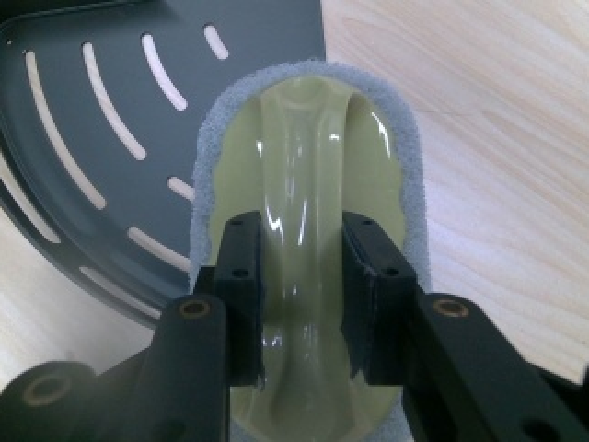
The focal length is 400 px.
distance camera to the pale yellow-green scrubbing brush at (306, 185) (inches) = 3.9
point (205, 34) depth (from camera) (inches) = 9.6
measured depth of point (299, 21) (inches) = 9.5
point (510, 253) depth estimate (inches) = 9.4
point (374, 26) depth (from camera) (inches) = 9.5
